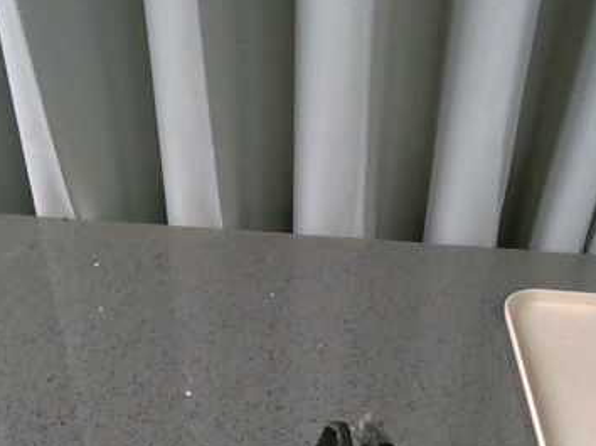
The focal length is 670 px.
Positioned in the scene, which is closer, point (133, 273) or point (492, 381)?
point (492, 381)

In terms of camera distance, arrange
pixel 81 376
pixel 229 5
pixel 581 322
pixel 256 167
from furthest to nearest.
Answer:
pixel 256 167 → pixel 229 5 → pixel 581 322 → pixel 81 376

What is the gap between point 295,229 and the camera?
69.8 centimetres

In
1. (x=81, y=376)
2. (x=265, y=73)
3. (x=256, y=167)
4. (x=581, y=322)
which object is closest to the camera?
(x=81, y=376)

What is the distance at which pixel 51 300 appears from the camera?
55.5 cm

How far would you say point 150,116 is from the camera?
2.174 feet

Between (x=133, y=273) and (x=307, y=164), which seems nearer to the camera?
(x=133, y=273)

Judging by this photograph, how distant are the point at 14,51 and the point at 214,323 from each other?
293 millimetres

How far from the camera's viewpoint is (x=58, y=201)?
67.8cm

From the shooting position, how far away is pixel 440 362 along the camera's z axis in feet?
1.611

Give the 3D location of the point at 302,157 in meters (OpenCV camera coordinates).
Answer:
(0.004, -0.060, 0.643)

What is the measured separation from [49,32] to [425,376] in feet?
1.384

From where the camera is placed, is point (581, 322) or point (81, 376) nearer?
point (81, 376)

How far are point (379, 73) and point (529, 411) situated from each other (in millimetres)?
303

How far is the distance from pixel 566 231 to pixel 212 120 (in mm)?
349

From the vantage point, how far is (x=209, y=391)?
45.4 cm

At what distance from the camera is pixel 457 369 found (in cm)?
48.3

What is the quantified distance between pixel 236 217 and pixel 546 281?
0.991ft

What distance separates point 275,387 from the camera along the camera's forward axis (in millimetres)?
460

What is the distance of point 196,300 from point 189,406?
135 millimetres

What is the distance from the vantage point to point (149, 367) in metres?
0.476

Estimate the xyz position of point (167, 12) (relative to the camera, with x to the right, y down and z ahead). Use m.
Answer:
(-0.107, -0.170, 0.569)

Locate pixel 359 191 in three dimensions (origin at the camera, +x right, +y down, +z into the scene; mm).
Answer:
(58, -29, 643)
